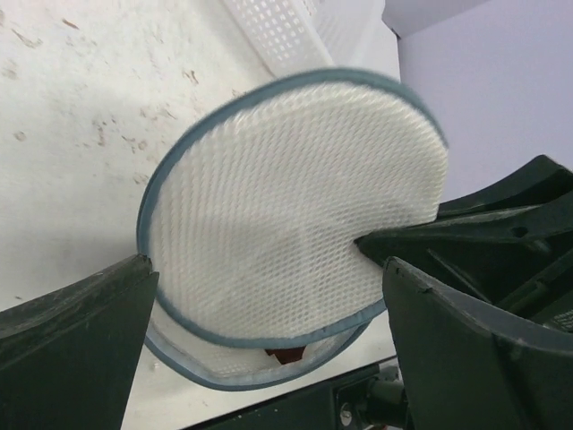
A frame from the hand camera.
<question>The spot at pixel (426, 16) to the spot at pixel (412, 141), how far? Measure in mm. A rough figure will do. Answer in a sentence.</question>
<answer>The 3D distance between the spot at pixel (426, 16) and the spot at pixel (412, 141) comes to 878 mm.</answer>
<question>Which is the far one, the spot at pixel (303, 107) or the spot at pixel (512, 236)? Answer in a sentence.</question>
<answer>Between the spot at pixel (512, 236) and the spot at pixel (303, 107), the one that lies farther from the camera is the spot at pixel (512, 236).</answer>
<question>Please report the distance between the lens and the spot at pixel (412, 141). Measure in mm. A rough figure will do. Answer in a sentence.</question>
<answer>Along the camera's viewing axis, the spot at pixel (412, 141) is 176 mm out.</answer>
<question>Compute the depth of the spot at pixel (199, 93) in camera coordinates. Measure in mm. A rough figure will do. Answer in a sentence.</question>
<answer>Relative to the camera, the spot at pixel (199, 93) sits at a depth of 421 mm.</answer>
